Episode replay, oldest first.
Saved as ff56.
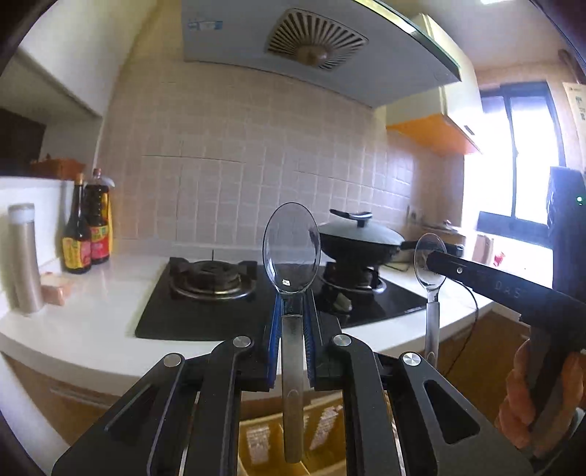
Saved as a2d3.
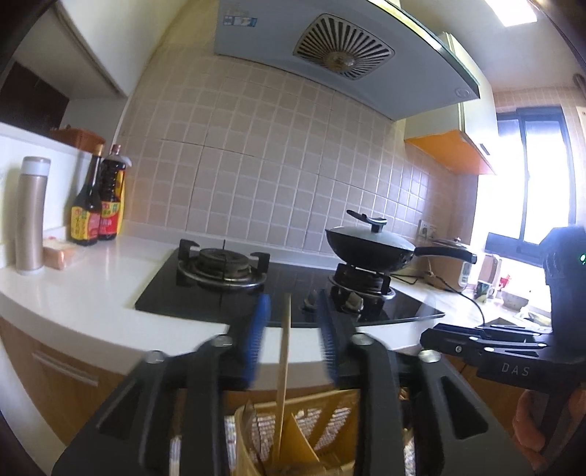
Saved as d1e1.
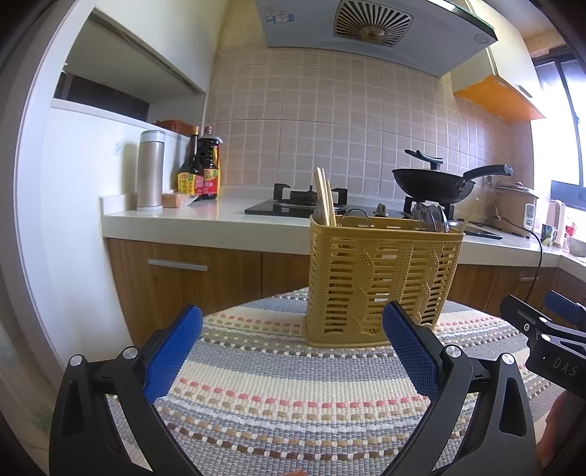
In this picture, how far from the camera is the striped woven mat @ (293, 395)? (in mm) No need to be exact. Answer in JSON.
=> {"estimate_mm": 177}
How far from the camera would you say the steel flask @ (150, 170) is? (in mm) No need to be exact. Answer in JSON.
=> {"estimate_mm": 445}
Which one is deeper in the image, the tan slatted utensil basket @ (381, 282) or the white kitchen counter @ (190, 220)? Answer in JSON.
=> {"estimate": "white kitchen counter"}
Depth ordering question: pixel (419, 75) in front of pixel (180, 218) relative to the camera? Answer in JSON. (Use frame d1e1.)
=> {"estimate": false}
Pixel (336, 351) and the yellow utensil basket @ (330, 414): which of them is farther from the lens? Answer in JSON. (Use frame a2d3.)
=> {"estimate": "yellow utensil basket @ (330, 414)"}
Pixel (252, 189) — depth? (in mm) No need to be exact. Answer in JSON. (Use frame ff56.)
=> {"estimate_mm": 802}
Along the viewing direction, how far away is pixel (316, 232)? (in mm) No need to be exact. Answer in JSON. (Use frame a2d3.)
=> {"estimate_mm": 899}
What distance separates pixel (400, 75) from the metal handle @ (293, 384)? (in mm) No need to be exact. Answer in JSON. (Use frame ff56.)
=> {"estimate_mm": 943}
